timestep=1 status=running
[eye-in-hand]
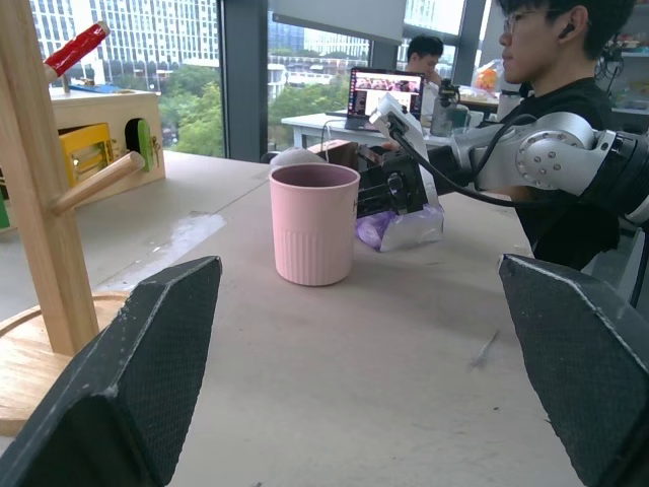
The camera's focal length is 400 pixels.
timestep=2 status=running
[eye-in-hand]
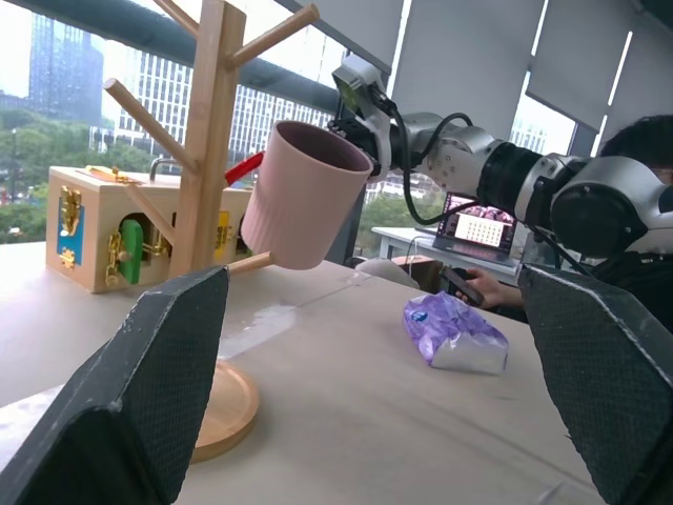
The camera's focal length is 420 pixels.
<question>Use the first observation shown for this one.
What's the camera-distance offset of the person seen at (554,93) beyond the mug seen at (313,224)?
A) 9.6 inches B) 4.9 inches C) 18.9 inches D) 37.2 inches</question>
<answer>C</answer>
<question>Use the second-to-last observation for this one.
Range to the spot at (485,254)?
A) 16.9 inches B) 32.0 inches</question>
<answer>A</answer>
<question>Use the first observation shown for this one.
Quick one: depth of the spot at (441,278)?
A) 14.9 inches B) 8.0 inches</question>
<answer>A</answer>
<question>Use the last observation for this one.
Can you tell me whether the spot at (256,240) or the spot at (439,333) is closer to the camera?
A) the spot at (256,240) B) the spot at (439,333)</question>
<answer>A</answer>
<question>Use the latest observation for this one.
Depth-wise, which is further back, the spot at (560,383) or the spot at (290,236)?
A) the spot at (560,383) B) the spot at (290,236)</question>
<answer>B</answer>
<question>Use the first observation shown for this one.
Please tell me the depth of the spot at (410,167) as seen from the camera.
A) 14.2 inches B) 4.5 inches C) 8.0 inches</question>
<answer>A</answer>
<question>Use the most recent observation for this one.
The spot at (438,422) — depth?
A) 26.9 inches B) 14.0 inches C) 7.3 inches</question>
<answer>B</answer>
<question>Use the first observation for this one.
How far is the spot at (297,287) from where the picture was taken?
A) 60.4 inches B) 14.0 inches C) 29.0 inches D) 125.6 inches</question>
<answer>B</answer>
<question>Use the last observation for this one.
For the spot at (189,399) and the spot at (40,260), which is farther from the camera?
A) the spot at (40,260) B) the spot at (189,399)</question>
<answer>A</answer>
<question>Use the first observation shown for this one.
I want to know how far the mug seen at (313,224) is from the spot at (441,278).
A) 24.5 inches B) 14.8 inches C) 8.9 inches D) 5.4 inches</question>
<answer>D</answer>
